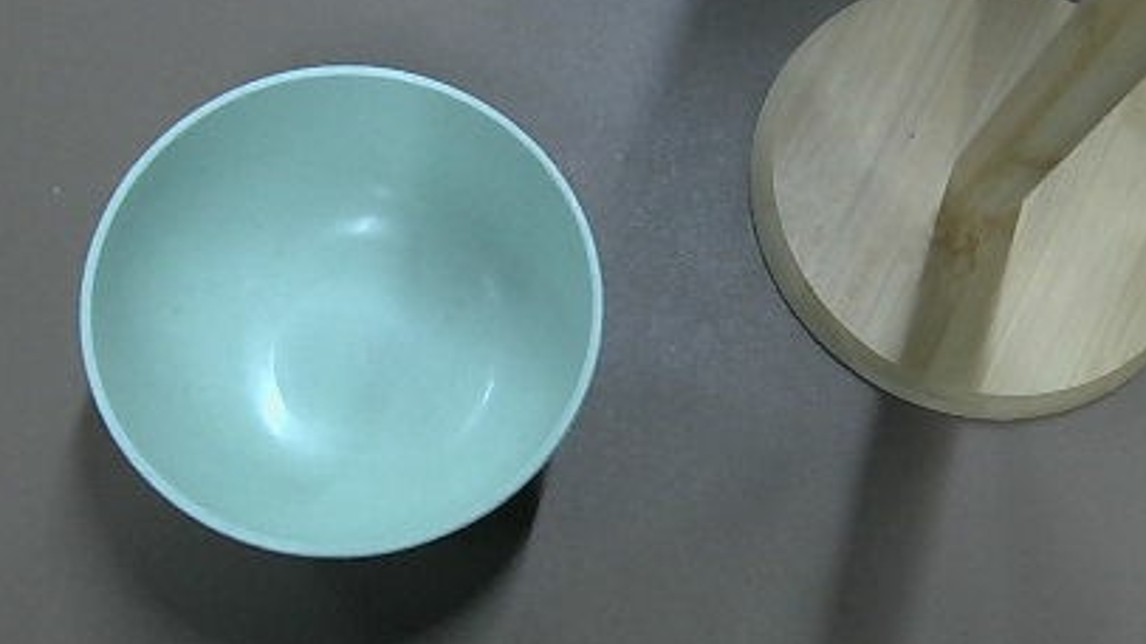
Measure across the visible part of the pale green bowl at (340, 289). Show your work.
Physical size ~ 13.3 cm
Opposite edges: (80, 310), (599, 310)
Size in the image = 599 - 80 = 519 px
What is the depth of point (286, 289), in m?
0.385
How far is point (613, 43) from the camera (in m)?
0.429
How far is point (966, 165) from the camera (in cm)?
40.0
